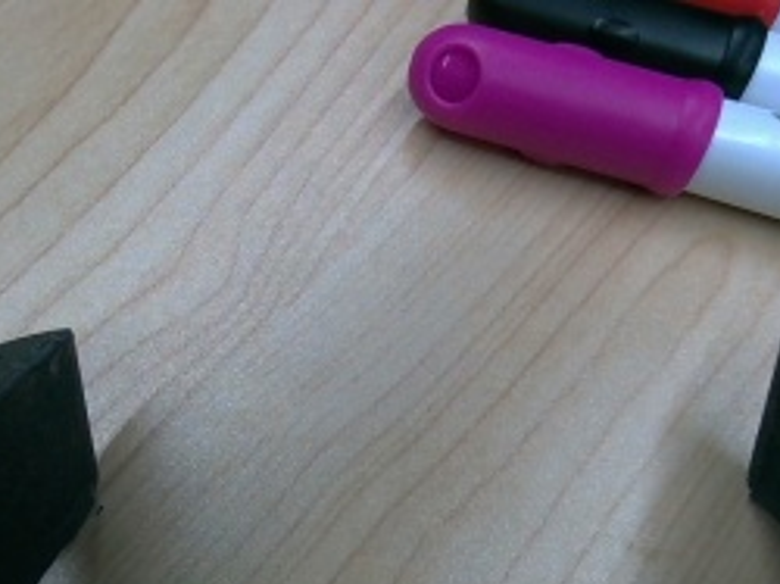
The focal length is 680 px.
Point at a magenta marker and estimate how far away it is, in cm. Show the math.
Pixel: (628, 123)
Edge pixels: (717, 199), (742, 105)
Size in the image = √((742 - 717)² + (199 - 105)²) = 97 px
Actual size ≈ 1.4 cm
Depth = focal length · actual size / size in the image = 680 · 1.4 / 97 = 9.8 cm
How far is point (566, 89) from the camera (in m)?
0.103
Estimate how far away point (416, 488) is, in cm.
9.5
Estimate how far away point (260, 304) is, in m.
0.105
